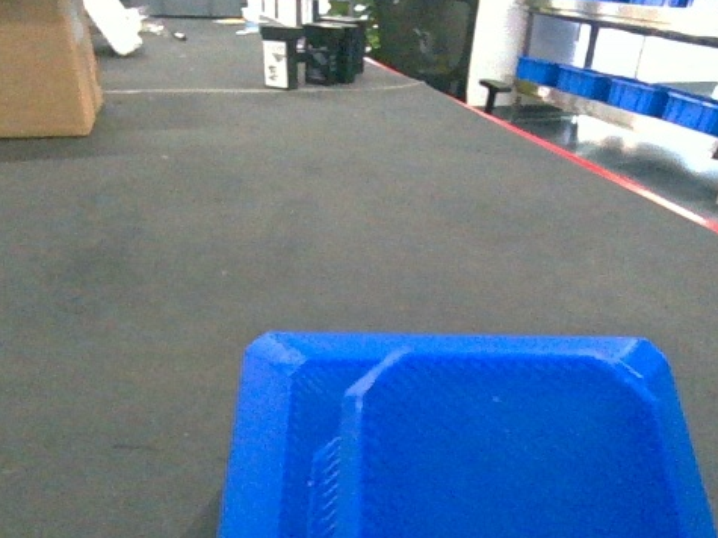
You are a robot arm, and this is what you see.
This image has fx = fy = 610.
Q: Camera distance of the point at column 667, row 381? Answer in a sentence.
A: The point at column 667, row 381 appears at a camera distance of 6.4 centimetres.
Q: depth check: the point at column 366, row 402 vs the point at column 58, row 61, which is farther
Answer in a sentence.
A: As for the point at column 366, row 402 and the point at column 58, row 61, the farther away is the point at column 58, row 61.
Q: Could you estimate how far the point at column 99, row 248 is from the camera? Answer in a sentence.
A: The estimated depth of the point at column 99, row 248 from the camera is 66.2 centimetres.
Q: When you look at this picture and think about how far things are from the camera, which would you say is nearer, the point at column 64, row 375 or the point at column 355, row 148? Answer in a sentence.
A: Between the point at column 64, row 375 and the point at column 355, row 148, the one more in the foreground is the point at column 64, row 375.
